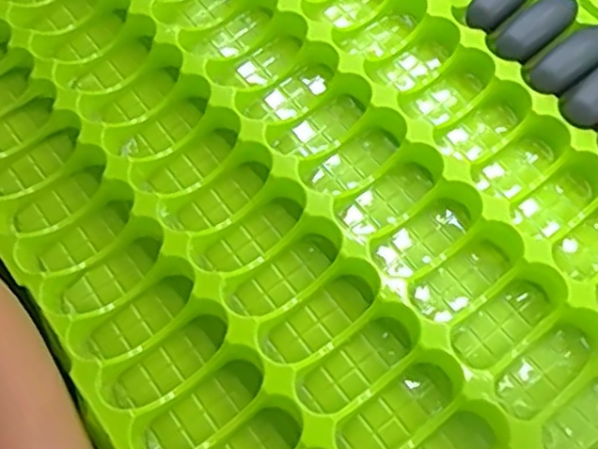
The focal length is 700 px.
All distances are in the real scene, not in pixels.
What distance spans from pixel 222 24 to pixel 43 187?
0.525 feet

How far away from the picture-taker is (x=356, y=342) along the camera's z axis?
38.7 centimetres

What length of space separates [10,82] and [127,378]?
0.700 feet

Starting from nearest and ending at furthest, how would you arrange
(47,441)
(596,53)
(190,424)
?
(47,441) → (190,424) → (596,53)

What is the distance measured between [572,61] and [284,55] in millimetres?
180

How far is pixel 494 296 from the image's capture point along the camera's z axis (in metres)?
0.39

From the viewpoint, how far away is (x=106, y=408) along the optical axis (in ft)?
1.16

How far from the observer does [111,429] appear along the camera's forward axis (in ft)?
1.14

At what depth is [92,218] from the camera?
0.42 m

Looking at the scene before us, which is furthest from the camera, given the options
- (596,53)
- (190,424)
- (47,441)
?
(596,53)

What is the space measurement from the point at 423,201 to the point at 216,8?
198 mm

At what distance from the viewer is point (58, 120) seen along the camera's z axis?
435 millimetres

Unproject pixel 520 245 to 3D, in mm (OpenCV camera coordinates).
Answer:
(122, 11, 392)

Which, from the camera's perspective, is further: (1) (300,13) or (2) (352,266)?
(1) (300,13)

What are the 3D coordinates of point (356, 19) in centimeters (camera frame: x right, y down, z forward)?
(4.0, -14.0, 47.1)

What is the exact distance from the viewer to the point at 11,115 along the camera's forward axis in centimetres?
44.7

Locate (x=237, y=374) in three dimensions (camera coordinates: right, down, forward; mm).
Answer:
(-33, 79, 382)

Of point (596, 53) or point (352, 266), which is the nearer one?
point (352, 266)

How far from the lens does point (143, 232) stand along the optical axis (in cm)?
41.2

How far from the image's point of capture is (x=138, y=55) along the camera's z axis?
45.7cm

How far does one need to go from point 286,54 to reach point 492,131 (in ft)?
0.47

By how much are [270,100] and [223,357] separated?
0.17 meters

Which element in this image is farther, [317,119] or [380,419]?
[317,119]
